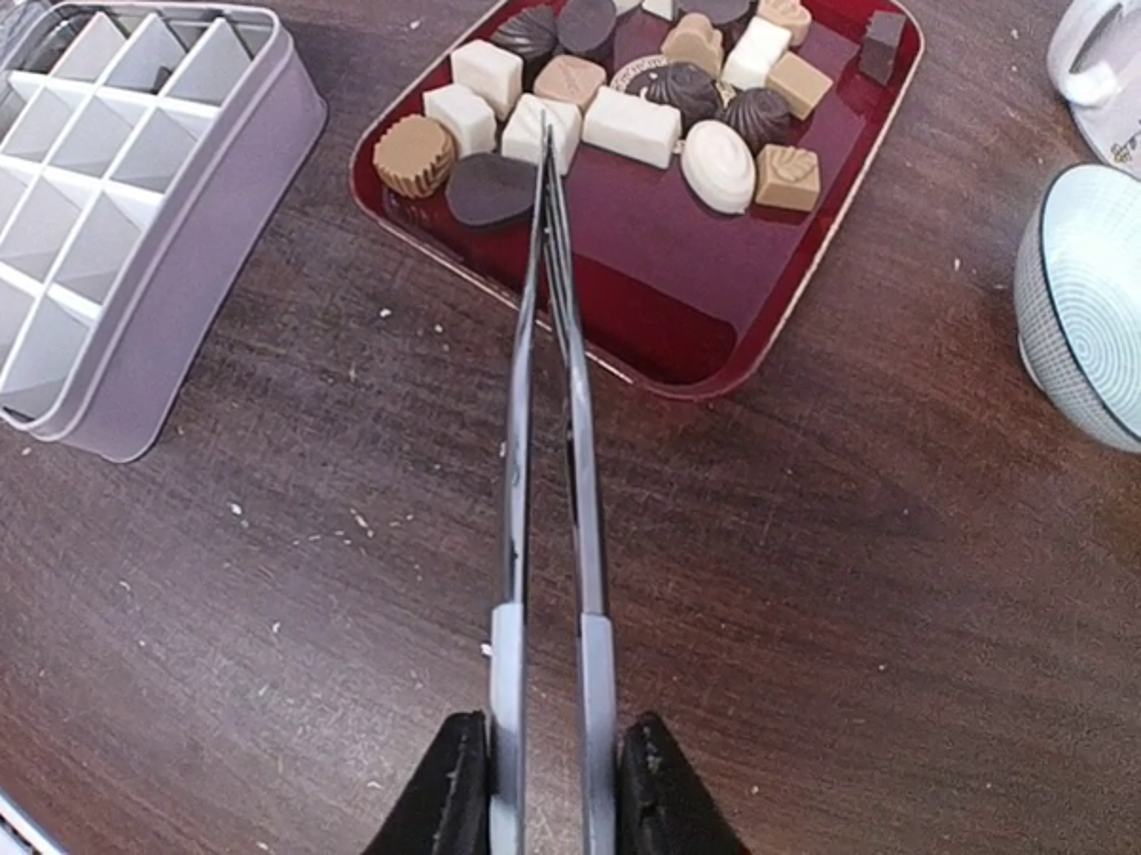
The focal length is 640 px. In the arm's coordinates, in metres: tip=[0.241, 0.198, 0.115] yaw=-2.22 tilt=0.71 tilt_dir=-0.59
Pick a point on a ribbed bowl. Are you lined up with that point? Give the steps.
Ribbed bowl: pixel (1085, 296)
Going straight down, the gripper lands at: (553, 737)
Error right in the image ≈ 0.223 m
Error up in the image ≈ 0.121 m
Image right, in the arm's axes = (cos(yaw), sin(yaw)) = (cos(-2.22), sin(-2.22)) = (-0.605, -0.797)
Image up, in the arm's axes = (-sin(yaw), cos(yaw)) = (0.797, -0.605)
Move = error right × image right + error up × image up = 0.223 × (-0.605, -0.797) + 0.121 × (0.797, -0.605) = (-0.038, -0.251) m
Target = tip + move = (0.241, 0.198) + (-0.038, -0.251) = (0.203, -0.053) m
Length of the move = √((-0.038)² + (-0.251)²) = 0.254 m
Lined up (within 0.02 m)? 0.254 ≥ 0.02, so no
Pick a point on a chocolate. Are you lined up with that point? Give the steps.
Chocolate: pixel (633, 126)
Going straight down, the gripper lands at: (553, 737)
Error right in the image ≈ 0.029 m
Error up in the image ≈ 0.189 m
Image right, in the arm's axes = (cos(yaw), sin(yaw)) = (cos(-2.22), sin(-2.22)) = (-0.605, -0.797)
Image up, in the arm's axes = (-sin(yaw), cos(yaw)) = (0.797, -0.605)
Move = error right × image right + error up × image up = 0.029 × (-0.605, -0.797) + 0.189 × (0.797, -0.605) = (0.133, -0.137) m
Target = tip + move = (0.241, 0.198) + (0.133, -0.137) = (0.374, 0.061) m
Length of the move = √(0.133² + (-0.137)²) = 0.191 m
Lined up (within 0.02 m)? 0.191 ≥ 0.02, so no
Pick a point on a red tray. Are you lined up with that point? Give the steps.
Red tray: pixel (687, 306)
Going straight down, the gripper lands at: (553, 737)
Error right in the image ≈ 0.044 m
Error up in the image ≈ 0.120 m
Image right, in the arm's axes = (cos(yaw), sin(yaw)) = (cos(-2.22), sin(-2.22)) = (-0.605, -0.797)
Image up, in the arm's axes = (-sin(yaw), cos(yaw)) = (0.797, -0.605)
Move = error right × image right + error up × image up = 0.044 × (-0.605, -0.797) + 0.120 × (0.797, -0.605) = (0.069, -0.108) m
Target = tip + move = (0.241, 0.198) + (0.069, -0.108) = (0.310, 0.090) m
Length of the move = √(0.069² + (-0.108)²) = 0.128 m
Lined up (within 0.02 m)? 0.128 ≥ 0.02, so no
